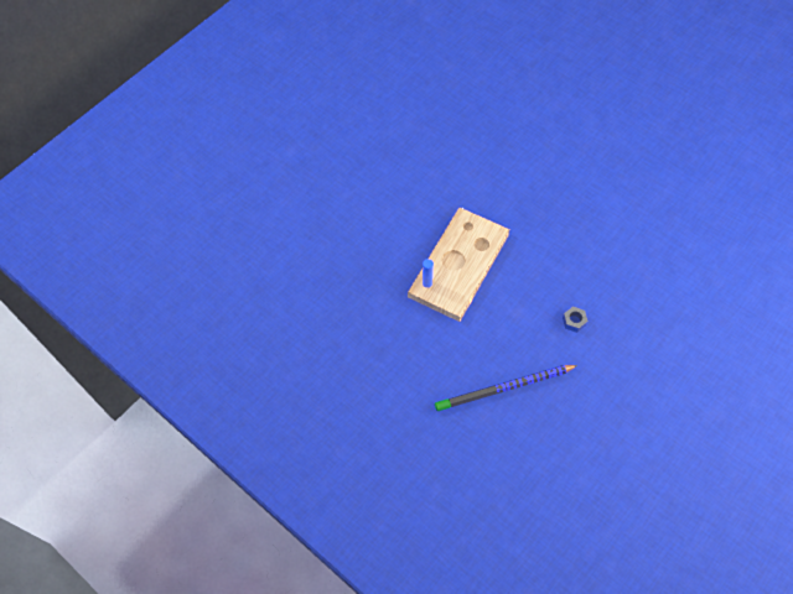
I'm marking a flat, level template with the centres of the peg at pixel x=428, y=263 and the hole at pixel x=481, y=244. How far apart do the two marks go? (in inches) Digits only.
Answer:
2.6
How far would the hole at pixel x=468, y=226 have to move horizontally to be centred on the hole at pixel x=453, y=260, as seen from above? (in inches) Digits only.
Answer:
1.6
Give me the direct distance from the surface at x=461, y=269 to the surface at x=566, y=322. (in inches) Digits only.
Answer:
4.3
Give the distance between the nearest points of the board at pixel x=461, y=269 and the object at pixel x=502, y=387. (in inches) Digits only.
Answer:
2.7
